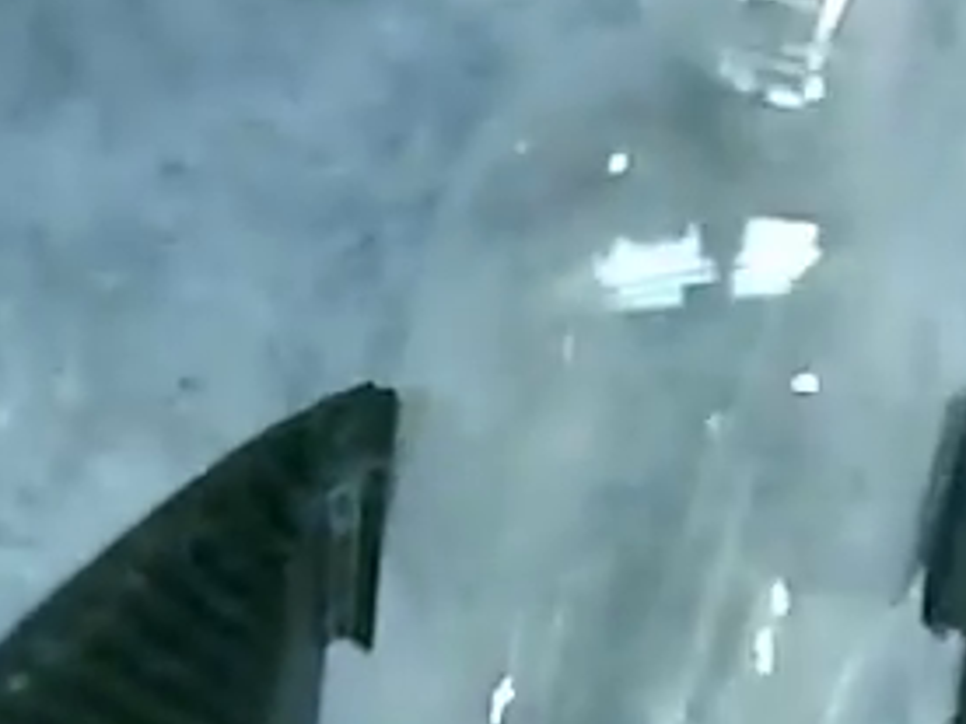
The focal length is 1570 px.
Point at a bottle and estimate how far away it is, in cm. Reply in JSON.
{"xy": [670, 382], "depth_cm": 13.1}
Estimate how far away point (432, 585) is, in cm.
14.1
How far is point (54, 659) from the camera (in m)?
0.091
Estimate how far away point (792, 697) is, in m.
0.144
